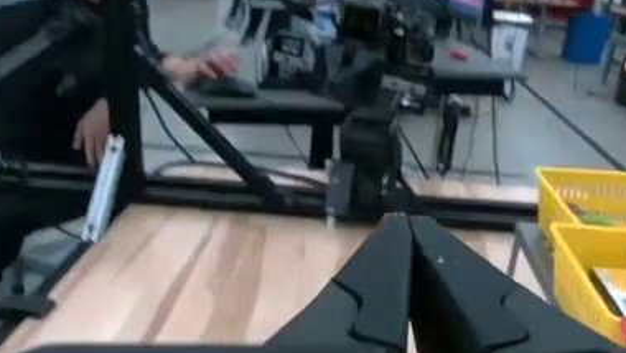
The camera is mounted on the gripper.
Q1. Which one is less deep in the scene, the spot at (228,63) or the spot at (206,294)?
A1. spot at (206,294)

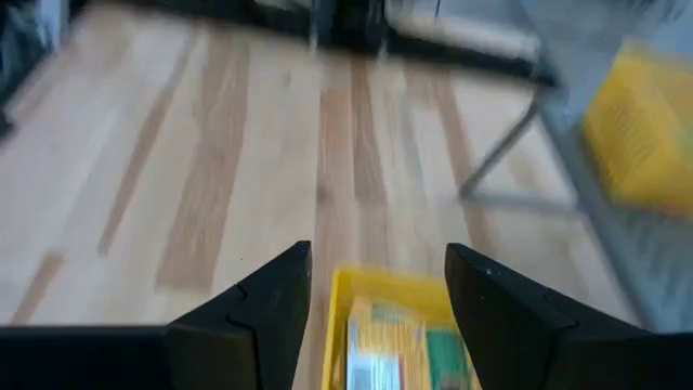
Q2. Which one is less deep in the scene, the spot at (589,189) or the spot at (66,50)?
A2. spot at (589,189)

